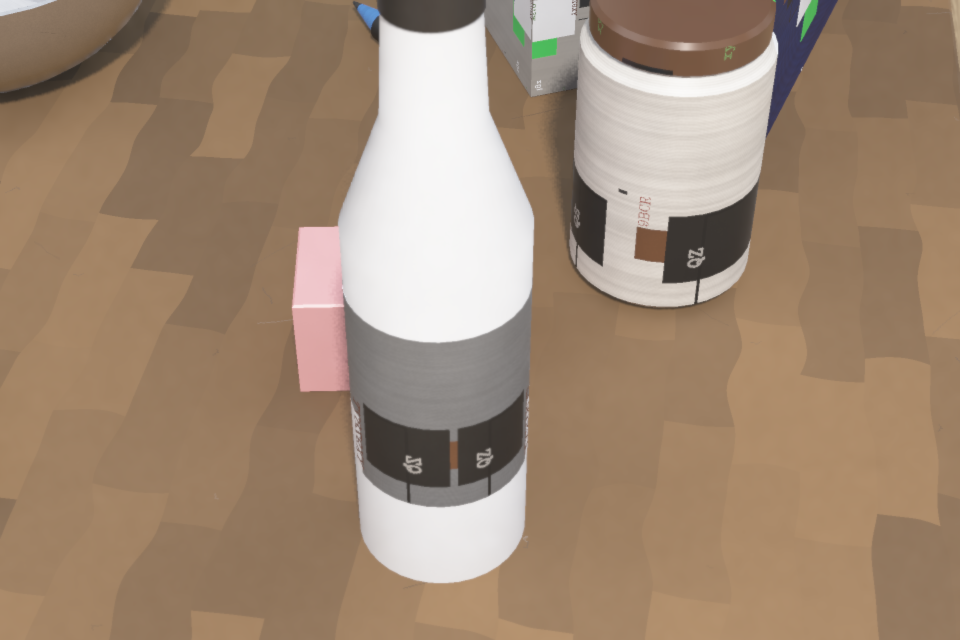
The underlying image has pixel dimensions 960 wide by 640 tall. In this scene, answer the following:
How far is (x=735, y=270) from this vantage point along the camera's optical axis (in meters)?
0.668

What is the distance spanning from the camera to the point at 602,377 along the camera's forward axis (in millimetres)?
640

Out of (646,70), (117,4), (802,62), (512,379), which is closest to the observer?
(512,379)

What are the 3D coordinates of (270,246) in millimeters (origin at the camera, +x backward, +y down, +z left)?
(-701, -32, 91)

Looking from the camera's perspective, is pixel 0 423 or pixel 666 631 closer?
pixel 666 631

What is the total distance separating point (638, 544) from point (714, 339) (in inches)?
4.52

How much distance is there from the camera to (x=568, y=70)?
781mm

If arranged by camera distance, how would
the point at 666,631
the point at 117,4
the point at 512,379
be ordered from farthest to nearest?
the point at 117,4
the point at 666,631
the point at 512,379

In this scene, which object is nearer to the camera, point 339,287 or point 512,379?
point 512,379

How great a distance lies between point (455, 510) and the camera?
1.767ft

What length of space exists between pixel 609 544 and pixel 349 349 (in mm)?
128

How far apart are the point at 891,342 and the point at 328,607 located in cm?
25.8

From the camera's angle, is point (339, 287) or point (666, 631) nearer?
point (666, 631)

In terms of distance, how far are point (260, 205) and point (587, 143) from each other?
0.167 metres

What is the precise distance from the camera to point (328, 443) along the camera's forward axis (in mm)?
613

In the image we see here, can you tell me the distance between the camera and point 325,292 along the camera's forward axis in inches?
23.97

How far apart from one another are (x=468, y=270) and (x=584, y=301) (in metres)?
0.208

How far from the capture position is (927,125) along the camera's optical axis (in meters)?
0.768

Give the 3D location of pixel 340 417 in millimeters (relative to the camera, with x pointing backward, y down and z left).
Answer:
(-624, 38, 54)

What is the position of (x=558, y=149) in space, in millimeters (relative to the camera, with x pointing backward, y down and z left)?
(-754, -80, -37)

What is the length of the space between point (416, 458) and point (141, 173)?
0.916 feet

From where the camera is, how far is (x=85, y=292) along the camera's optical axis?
678mm

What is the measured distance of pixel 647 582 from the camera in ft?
1.850
